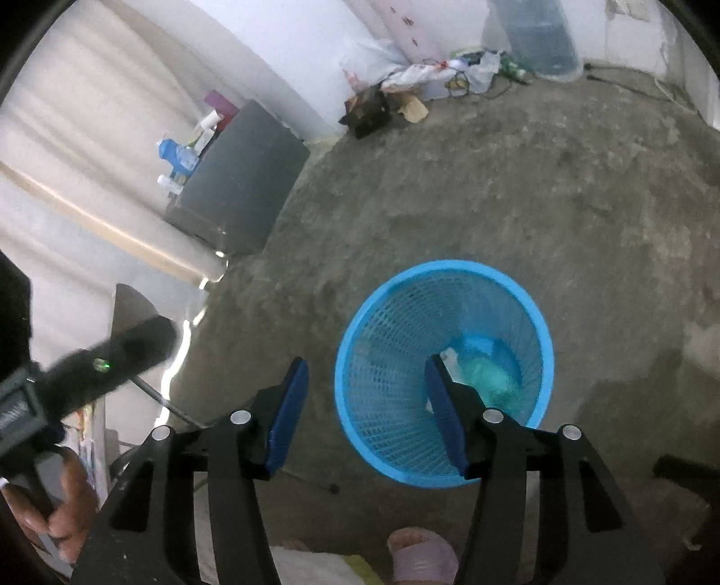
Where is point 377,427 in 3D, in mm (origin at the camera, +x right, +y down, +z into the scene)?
(13, 160, 312)

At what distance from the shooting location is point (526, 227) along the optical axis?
478mm

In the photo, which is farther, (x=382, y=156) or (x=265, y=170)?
(x=265, y=170)

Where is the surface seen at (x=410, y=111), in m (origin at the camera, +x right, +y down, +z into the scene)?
(0.153, -0.637, 0.801)

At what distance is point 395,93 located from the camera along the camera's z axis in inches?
31.15

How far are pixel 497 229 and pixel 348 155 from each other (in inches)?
25.96

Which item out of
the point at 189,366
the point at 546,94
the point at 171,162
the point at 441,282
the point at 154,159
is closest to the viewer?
the point at 441,282

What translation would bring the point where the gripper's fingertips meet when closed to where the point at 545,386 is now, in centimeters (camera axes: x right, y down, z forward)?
(15.4, 4.2, 6.6)

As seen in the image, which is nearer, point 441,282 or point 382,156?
point 441,282

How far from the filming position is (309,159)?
1106mm

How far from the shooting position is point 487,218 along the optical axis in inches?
21.13

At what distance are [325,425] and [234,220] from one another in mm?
751

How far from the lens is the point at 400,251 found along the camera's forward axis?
2.083ft

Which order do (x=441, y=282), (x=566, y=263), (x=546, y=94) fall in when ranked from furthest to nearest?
(x=546, y=94) → (x=566, y=263) → (x=441, y=282)

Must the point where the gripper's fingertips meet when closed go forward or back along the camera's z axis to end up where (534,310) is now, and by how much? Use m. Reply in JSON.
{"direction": "forward", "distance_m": 0.103}

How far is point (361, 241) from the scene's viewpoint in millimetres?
720

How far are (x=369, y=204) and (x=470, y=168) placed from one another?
0.301 m

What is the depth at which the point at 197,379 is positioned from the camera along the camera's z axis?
3.216ft

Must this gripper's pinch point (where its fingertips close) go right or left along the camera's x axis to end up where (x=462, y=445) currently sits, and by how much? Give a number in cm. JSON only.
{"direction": "right", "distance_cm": 2.4}

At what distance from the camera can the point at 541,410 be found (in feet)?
0.616

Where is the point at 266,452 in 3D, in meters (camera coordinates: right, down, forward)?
(-0.030, 0.047, 0.070)

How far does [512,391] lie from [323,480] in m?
0.446

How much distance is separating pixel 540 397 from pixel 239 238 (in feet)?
3.278

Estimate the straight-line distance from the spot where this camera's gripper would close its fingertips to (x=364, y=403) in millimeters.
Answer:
217

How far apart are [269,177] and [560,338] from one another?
3.508 ft

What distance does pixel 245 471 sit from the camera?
0.198ft

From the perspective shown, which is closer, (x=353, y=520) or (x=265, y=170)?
(x=353, y=520)
